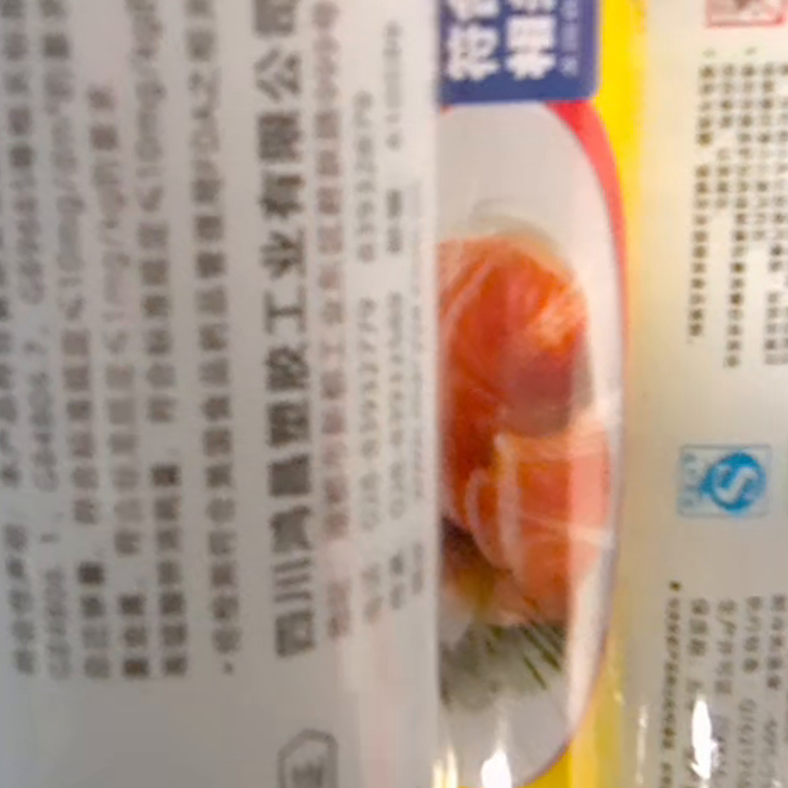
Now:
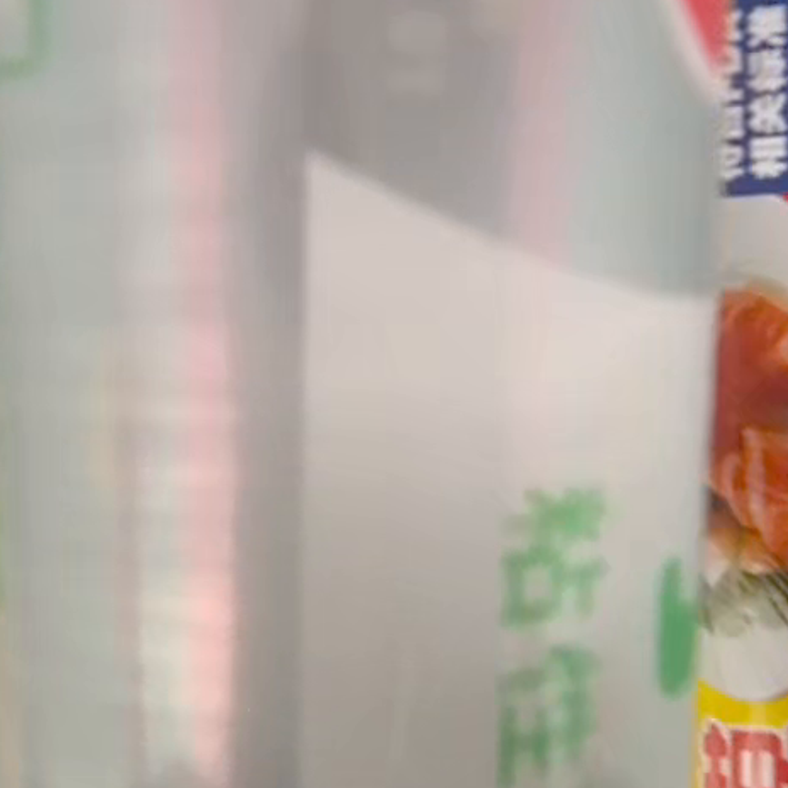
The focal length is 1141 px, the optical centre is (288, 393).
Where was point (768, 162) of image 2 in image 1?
[530, 54]
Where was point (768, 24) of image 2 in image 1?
out of view
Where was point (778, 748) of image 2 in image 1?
out of view
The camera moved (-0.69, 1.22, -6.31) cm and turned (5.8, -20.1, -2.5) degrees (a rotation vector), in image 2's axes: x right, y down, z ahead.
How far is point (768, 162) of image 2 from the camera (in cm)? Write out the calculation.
Same point in image 1: (530, 54)
Lens distortion: small, but non-square pixels can throw off triangulation
Estimated depth ≈ 16.1 cm
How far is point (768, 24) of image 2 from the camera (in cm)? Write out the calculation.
Same point in image 1: out of view, so can't triangulate
Estimated depth ≈ 15.9 cm
